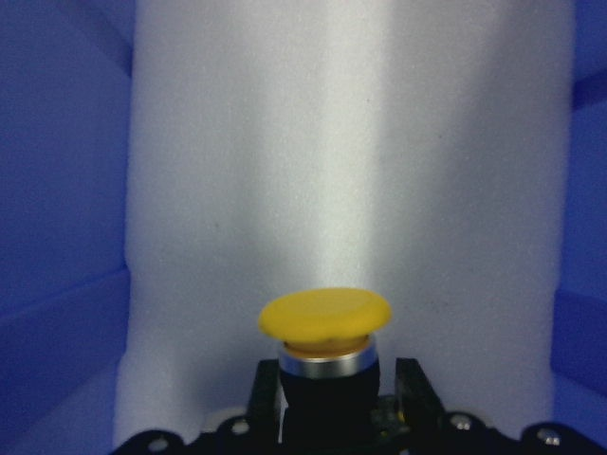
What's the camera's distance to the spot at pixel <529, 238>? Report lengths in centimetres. 18.1
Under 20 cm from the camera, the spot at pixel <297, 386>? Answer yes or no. Yes
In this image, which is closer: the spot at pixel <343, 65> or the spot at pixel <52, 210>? spot at pixel <52, 210>
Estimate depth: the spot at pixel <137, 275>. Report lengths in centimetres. 17.1
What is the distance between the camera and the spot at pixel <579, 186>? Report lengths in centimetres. 17.3
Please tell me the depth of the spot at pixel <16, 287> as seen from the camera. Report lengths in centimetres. 10.6
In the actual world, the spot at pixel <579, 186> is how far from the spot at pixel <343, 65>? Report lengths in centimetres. 10.5
